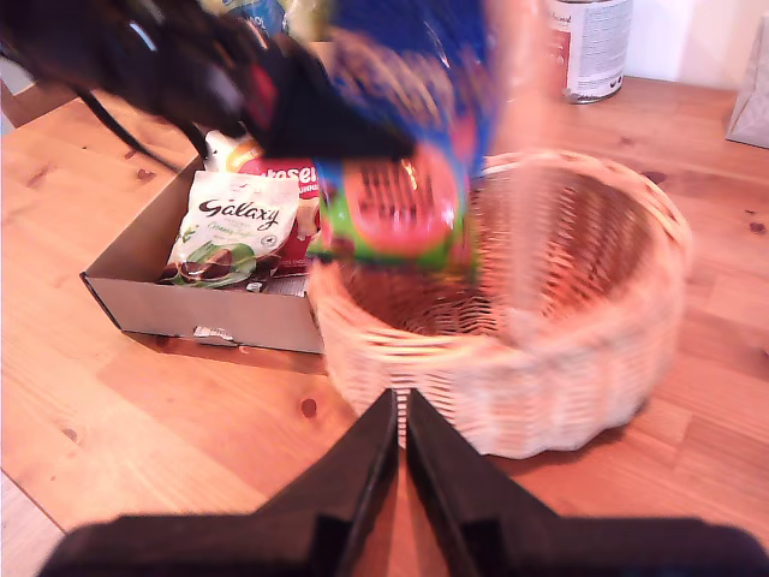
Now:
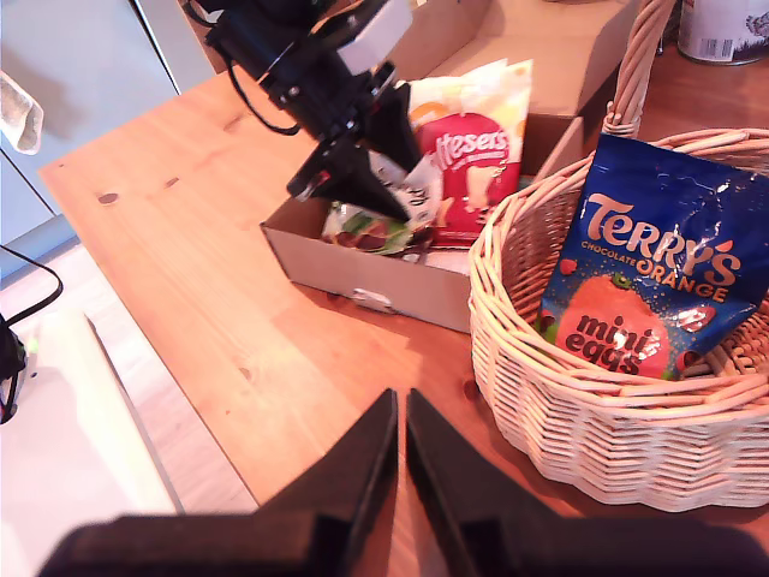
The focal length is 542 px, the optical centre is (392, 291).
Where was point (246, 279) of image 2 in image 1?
[64, 337]
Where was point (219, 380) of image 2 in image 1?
[40, 447]
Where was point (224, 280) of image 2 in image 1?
[37, 342]
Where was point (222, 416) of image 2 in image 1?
[47, 483]
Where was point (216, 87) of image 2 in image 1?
[16, 142]
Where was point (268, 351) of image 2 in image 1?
[94, 407]
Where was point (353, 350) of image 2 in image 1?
[189, 391]
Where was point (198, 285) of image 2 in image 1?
[8, 351]
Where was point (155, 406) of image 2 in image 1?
out of view
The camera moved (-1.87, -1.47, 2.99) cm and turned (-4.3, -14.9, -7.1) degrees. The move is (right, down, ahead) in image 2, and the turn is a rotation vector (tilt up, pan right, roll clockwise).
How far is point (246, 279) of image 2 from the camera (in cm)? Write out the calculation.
Same point in image 1: (64, 337)
Lens distortion: small
With the camera's turn undone = (64, 337) rotated by (4.3, 14.9, 7.1) degrees = (233, 265)
Shift in y = 265 − 279 = -14 px
Pixels from centre = 265 − 291 = -26 px
Depth = (focal length × move down − pixels from centre × move ahead) / shift = (542 × (-1.47) − (-26) × 2.99) / (-14) = (-796.74 − (-77.74)) / (-14) = -719 / (-14) = 51.4 cm
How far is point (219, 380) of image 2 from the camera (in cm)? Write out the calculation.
Same point in image 1: (40, 447)
Lens distortion: small
With the camera's turn undone = (40, 447) rotated by (4.3, 14.9, 7.1) degrees = (207, 357)
Shift in y = 357 − 380 = -23 px
Pixels from centre = 357 − 291 = 66 px
Depth = (focal length × move down − pixels from centre × move ahead) / shift = (542 × (-1.47) − 66 × 2.99) / (-23) = (-796.74 − 197.34) / (-23) = -994.08 / (-23) = 43.2 cm
